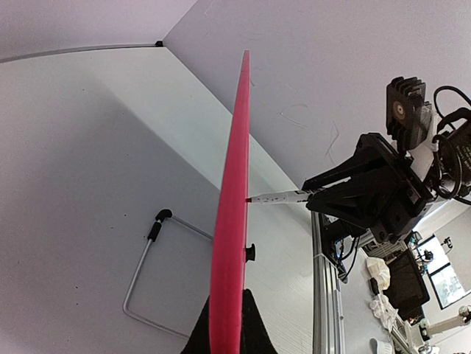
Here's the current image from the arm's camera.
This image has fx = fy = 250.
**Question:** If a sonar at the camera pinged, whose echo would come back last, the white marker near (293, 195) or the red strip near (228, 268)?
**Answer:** the white marker

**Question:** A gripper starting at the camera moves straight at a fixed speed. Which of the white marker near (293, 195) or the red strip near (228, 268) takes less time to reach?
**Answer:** the red strip

